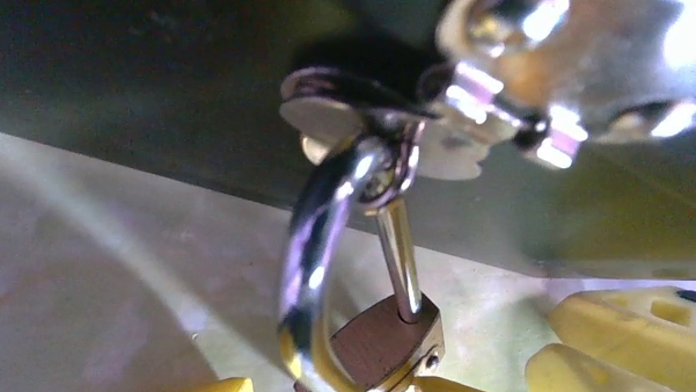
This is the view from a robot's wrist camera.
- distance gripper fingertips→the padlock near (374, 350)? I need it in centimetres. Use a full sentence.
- The gap between the jaw tips and the padlock near (374, 350) is about 1.1 centimetres.
